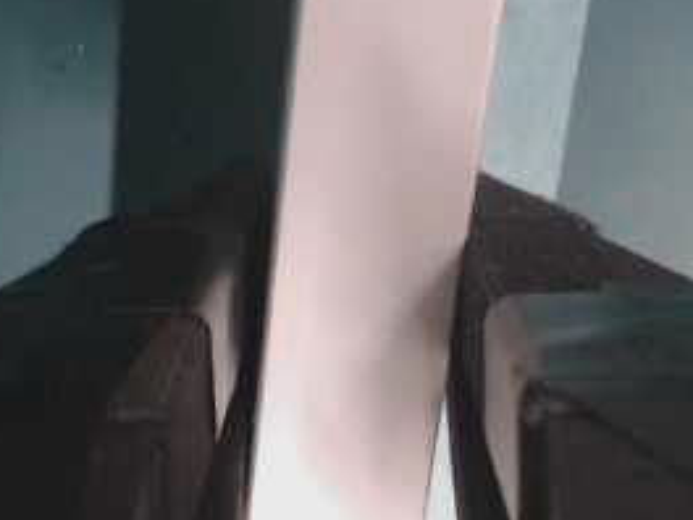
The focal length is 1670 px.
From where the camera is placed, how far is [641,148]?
0.182m

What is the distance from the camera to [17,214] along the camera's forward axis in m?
0.183

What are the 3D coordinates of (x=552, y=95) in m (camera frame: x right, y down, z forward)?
(0.022, -0.017, 0.177)

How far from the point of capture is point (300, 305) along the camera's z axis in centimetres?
13.1

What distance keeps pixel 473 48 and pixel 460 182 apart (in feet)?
0.036

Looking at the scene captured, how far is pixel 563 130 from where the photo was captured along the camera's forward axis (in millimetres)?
179

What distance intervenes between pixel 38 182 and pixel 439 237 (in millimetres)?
66

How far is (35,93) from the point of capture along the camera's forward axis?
0.177 m

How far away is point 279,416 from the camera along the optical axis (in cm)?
13.6

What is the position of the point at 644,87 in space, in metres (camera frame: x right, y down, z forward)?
(0.032, -0.018, 0.179)

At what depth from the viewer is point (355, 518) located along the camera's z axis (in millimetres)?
141

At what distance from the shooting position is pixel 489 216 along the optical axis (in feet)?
0.453

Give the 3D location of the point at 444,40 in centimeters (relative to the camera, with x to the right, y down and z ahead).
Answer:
(0.7, -1.6, 12.4)

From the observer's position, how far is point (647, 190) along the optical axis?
185 mm
